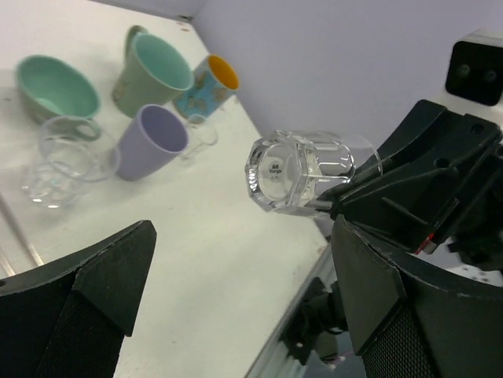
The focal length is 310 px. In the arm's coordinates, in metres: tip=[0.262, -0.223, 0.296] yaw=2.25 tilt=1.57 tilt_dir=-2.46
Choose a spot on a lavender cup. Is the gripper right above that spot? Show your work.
Lavender cup: pixel (158, 124)
Where the gripper would land: (45, 356)
Error right in the picture ≈ 0.003 m
Error up in the picture ≈ 0.288 m
Picture right, in the arm's axes = (cos(yaw), sin(yaw)) = (cos(2.25), sin(2.25)) = (-0.628, 0.778)
Picture up, in the arm's axes = (-sin(yaw), cos(yaw)) = (-0.778, -0.628)
Move = error right × picture right + error up × picture up = 0.003 × (-0.628, 0.778) + 0.288 × (-0.778, -0.628) = (-0.226, -0.179) m
Goal = tip + move = (0.262, -0.223) + (-0.226, -0.179) = (0.036, -0.402) m
Distance to move = √((-0.226)² + (-0.179)²) = 0.288 m
Lined up (within 0.02 m)? 0.288 ≥ 0.02, so no
